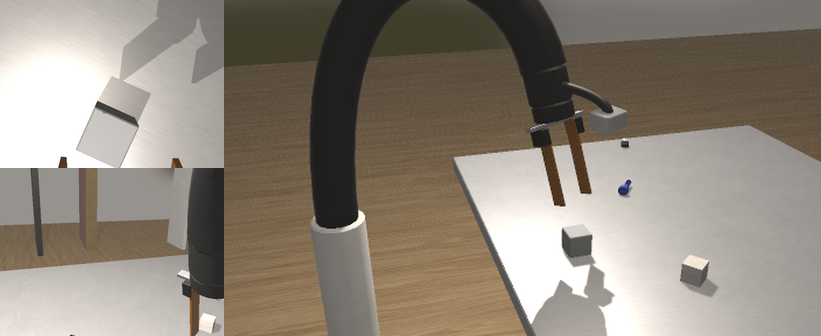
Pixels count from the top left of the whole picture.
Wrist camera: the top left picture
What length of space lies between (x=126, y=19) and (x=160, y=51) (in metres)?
0.04

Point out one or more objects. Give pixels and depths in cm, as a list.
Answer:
- cube [107,135]: 18.4 cm

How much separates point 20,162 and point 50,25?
12.6 cm

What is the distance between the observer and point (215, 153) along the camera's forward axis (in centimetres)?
22.2

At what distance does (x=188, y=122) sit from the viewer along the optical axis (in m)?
0.22

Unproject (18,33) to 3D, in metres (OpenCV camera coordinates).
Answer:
(-0.082, -0.044, 0.215)

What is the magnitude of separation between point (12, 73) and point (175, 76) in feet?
0.47

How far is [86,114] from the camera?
8.64 inches

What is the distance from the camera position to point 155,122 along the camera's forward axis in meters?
0.22

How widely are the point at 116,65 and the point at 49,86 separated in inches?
2.47

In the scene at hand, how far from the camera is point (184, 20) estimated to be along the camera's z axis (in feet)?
0.71

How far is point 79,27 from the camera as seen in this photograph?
21.5cm

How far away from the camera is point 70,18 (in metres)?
0.21

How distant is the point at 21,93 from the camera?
21.8 centimetres

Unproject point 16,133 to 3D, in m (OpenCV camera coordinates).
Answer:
(-0.086, 0.045, 0.220)
